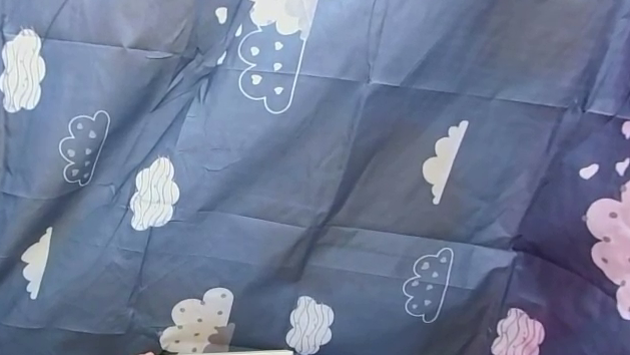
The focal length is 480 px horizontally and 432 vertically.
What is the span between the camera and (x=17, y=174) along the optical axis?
2.014 ft

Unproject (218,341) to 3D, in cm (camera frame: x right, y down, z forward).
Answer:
(-16.4, 31.4, 78.3)

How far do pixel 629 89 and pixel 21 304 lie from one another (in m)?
0.90

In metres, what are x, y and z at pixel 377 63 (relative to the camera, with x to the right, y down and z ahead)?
(0.077, -0.166, 0.694)

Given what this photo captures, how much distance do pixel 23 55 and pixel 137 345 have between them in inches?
21.06

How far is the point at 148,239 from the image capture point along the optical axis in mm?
692

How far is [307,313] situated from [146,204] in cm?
34.0

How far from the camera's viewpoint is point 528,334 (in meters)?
0.83

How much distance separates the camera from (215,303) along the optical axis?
0.75 m

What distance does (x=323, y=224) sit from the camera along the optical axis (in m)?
0.76

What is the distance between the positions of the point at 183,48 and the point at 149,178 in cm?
20.8

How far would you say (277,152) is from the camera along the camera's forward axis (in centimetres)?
70.8

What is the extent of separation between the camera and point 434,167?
79.3cm

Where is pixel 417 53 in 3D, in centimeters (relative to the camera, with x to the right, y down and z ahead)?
(12.8, -17.8, 70.3)

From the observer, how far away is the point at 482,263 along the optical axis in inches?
32.32

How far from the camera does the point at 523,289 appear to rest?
2.707ft

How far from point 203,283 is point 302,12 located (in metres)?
0.46

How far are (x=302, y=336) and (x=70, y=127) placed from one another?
0.53 meters
